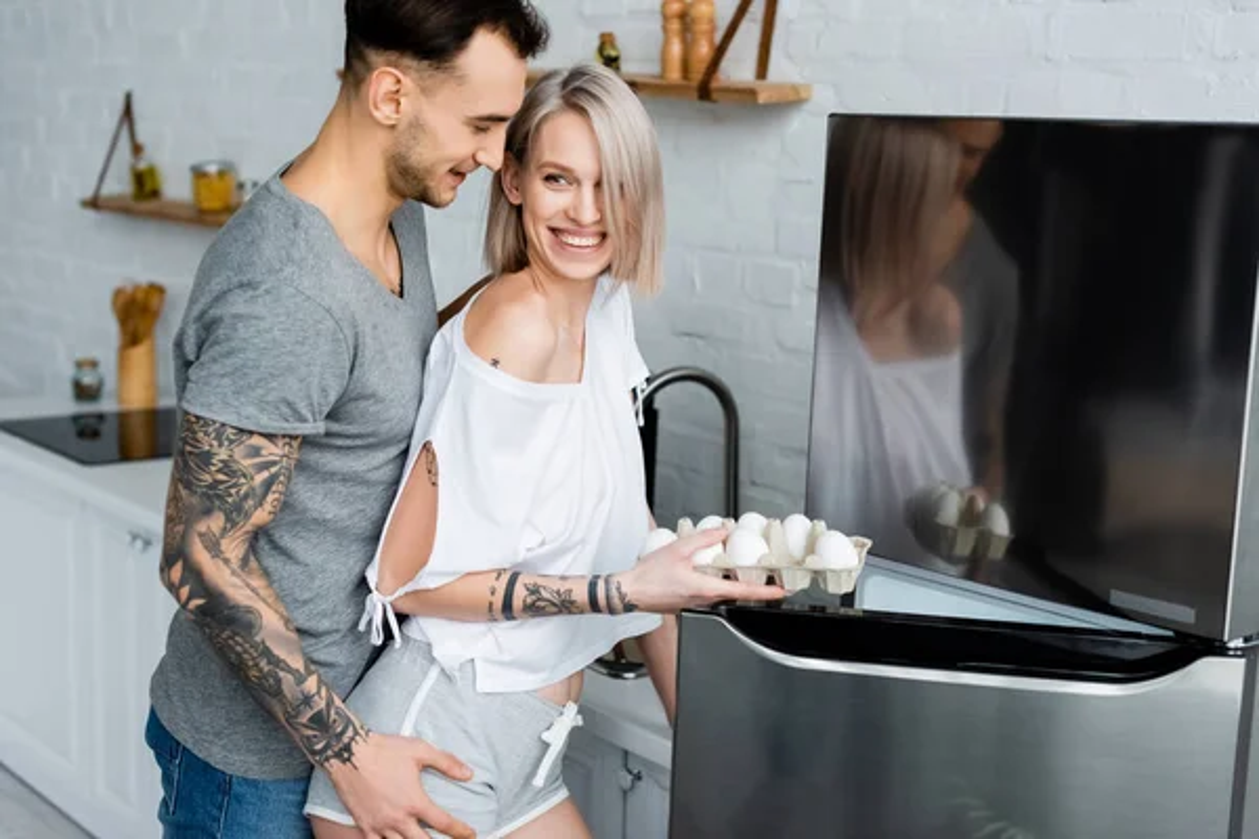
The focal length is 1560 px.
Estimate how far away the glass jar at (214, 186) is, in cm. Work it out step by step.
Edge pixels: (214, 160), (214, 213)
True span ≈ 11.2 cm
Span in the image = 213 - 160 = 53 px
Distance = focal length × true span / span in the image = 1560 × 11.2 / 53 = 329.7 cm
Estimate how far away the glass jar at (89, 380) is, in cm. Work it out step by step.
Edge pixels: (87, 356), (87, 403)
True span ≈ 10.4 cm
Span in the image = 403 - 356 = 47 px
Distance = focal length × true span / span in the image = 1560 × 10.4 / 47 = 345.2 cm
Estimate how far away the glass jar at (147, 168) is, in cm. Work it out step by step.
Edge pixels: (140, 142), (144, 200)
True span ≈ 13.2 cm
Span in the image = √((144 - 140)² + (200 - 142)²) = 58 px
Distance = focal length × true span / span in the image = 1560 × 13.2 / 58 = 355.0 cm
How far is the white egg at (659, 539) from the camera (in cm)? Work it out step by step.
Edge pixels: (642, 552), (677, 535)
True span ≈ 3.5 cm
Span in the image = √((677 - 642)² + (552 - 535)²) = 39 px
Distance = focal length × true span / span in the image = 1560 × 3.5 / 39 = 140.0 cm
